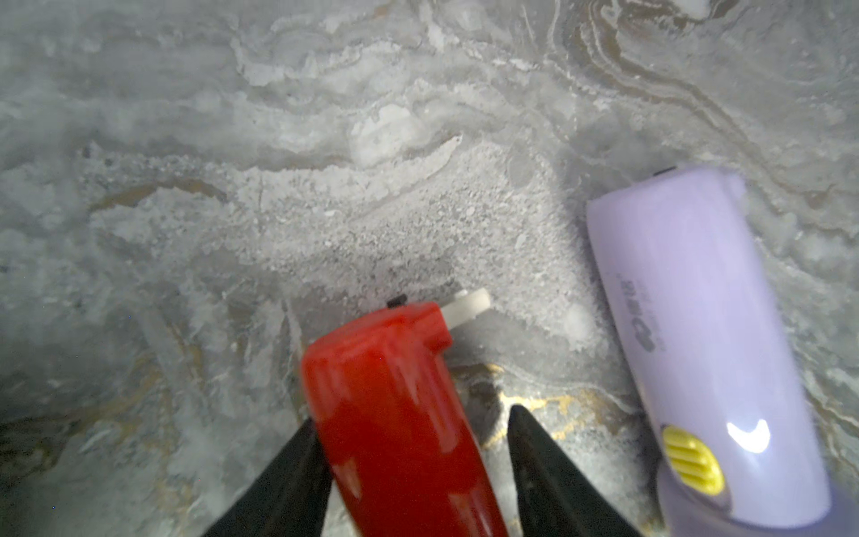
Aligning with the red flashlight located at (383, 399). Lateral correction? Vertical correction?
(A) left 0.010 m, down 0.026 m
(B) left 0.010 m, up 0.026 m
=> B
